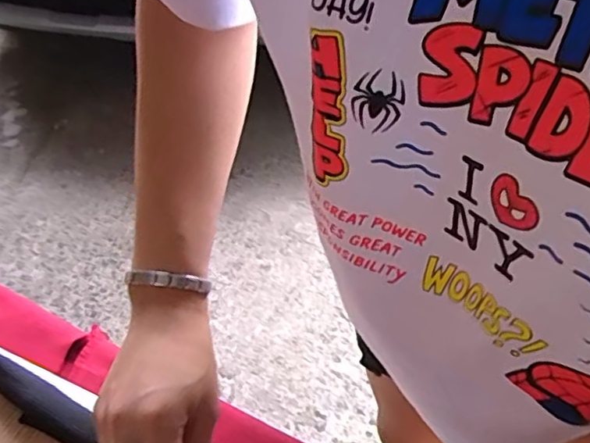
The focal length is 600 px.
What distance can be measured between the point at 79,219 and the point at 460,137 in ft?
5.037

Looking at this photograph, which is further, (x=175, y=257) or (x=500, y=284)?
(x=175, y=257)

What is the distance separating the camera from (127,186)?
70.71 inches

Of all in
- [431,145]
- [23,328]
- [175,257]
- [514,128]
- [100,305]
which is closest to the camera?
[514,128]

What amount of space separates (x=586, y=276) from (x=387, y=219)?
0.369ft

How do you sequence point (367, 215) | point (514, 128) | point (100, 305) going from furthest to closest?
point (100, 305) > point (367, 215) > point (514, 128)

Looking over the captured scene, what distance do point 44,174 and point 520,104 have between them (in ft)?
5.716

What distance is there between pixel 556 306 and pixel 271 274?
1179 millimetres

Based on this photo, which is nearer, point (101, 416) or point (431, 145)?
point (431, 145)

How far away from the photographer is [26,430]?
43.6 centimetres

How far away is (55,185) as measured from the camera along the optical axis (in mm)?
1747

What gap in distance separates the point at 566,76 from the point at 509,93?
26mm

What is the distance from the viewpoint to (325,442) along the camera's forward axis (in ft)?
3.934

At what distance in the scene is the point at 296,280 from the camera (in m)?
1.445

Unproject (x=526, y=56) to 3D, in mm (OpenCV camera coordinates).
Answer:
(86, -61, 233)

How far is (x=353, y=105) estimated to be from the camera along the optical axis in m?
0.285

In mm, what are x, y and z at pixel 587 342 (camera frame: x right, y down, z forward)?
(125, 52, 258)

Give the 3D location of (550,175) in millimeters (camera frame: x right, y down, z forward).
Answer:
(99, -17, 240)

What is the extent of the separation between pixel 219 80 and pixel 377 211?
0.146m

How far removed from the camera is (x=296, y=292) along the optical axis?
4.658 feet

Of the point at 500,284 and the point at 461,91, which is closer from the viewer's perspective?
the point at 461,91

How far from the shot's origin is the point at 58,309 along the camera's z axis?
1432 mm

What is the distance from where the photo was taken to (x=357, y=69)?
273 mm
